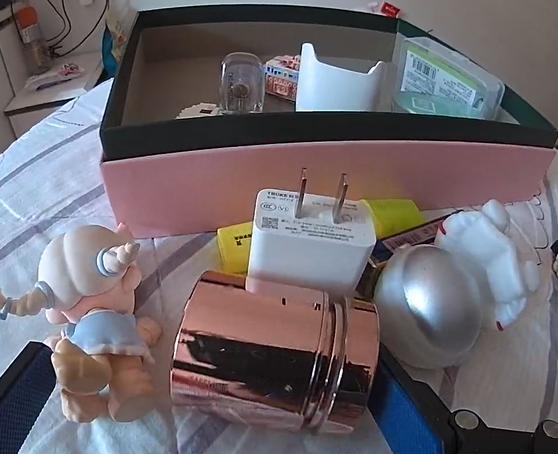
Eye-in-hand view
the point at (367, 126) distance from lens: 14.8 cm
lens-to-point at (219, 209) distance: 15.7 cm
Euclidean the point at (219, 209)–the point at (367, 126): 7.5 cm
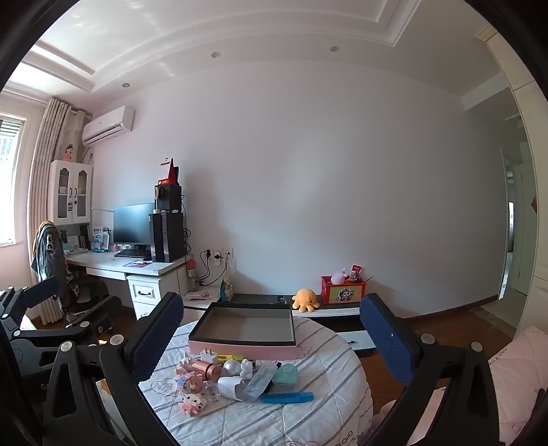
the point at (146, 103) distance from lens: 169.8 cm
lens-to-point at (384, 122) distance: 155.2 cm
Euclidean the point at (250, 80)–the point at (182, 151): 94.6 cm
